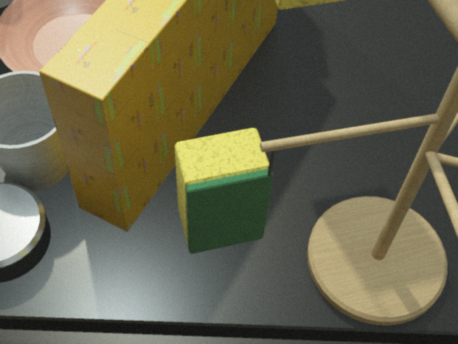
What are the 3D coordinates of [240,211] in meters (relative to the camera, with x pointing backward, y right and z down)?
(-0.460, 0.008, 0.027)

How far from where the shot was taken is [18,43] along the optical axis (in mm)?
716

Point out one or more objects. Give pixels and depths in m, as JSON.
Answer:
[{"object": "box", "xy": [144, 91], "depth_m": 0.508}]

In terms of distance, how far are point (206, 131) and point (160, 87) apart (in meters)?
0.146

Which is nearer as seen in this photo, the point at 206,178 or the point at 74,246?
the point at 206,178

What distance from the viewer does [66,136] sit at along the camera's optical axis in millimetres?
520

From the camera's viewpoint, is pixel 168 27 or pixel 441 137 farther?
pixel 168 27

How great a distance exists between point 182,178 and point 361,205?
0.239 meters

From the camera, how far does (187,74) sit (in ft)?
1.895

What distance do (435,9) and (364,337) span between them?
0.304 metres

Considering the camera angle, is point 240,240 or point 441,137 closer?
point 441,137

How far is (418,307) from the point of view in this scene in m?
0.561

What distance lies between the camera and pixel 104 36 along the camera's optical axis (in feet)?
1.590

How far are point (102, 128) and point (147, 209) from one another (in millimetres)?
155

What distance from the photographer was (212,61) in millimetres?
620

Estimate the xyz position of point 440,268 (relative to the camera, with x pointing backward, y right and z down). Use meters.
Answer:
(-0.582, 0.184, 0.084)

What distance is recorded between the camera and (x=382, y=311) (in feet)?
1.832

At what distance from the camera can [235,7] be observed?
61.5 cm
